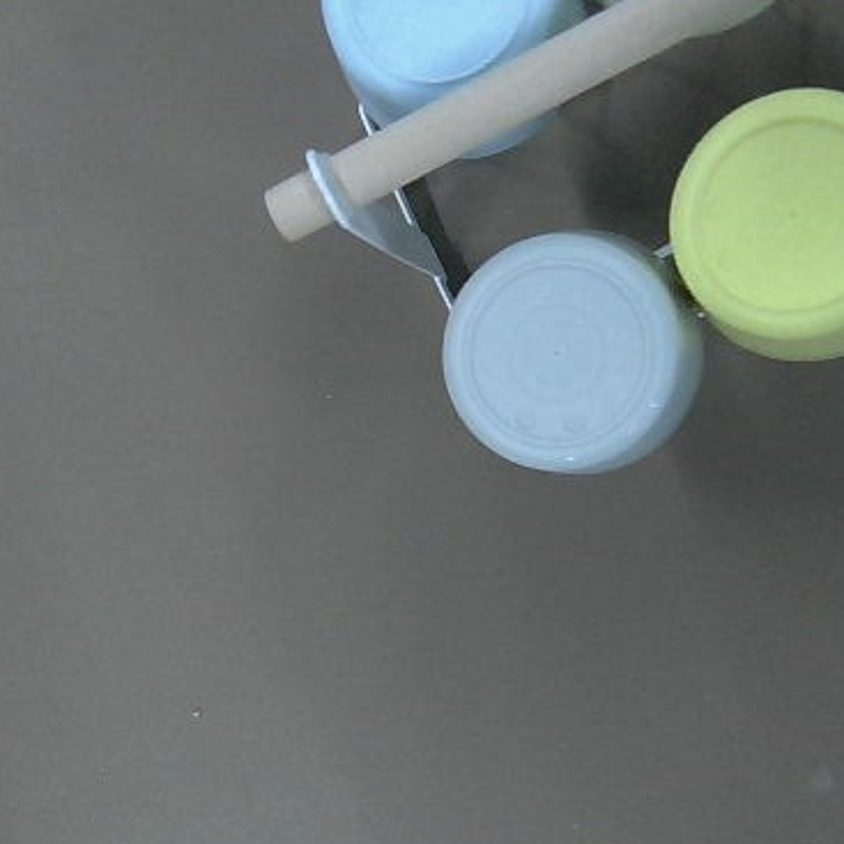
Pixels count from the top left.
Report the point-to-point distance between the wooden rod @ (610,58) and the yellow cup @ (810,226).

approx. 5.9 cm

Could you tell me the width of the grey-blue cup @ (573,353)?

approx. 6.4 cm

